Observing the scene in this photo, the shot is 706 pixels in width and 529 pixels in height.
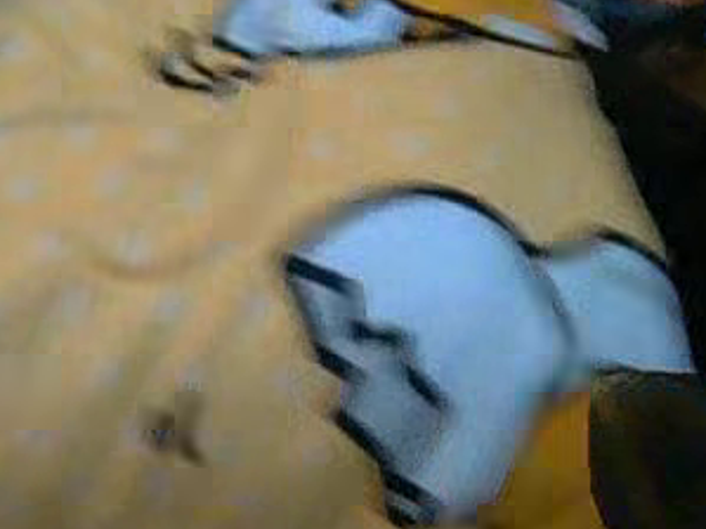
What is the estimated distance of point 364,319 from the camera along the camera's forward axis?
275 millimetres

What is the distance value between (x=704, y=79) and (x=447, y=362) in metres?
0.759

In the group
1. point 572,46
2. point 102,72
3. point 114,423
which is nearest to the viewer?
point 114,423

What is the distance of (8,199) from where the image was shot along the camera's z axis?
0.260 metres

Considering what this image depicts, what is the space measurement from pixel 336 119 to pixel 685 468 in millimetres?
223

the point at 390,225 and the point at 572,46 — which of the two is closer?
the point at 390,225

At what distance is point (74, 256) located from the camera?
0.851 ft

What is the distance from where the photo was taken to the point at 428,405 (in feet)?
0.902

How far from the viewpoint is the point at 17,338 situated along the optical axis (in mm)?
248

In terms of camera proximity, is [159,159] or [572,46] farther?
[572,46]

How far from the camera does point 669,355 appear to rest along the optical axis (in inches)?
12.13

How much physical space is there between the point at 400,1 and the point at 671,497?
0.266 meters

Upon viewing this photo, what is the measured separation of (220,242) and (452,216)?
71 mm

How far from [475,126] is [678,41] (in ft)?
2.395

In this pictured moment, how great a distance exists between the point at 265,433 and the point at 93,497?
50 millimetres

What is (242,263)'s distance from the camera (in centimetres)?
27.2

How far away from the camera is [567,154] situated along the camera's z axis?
317 mm

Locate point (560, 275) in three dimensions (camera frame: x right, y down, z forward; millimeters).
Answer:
(60, 4, 295)

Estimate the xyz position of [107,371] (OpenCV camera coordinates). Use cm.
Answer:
(-6.7, 2.9, 25.3)

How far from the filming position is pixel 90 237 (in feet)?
0.862

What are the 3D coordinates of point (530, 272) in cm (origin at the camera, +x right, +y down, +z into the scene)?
(5.1, 0.3, 29.2)

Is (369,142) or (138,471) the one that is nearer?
(138,471)

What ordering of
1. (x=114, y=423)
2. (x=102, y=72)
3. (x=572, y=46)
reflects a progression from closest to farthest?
1. (x=114, y=423)
2. (x=102, y=72)
3. (x=572, y=46)
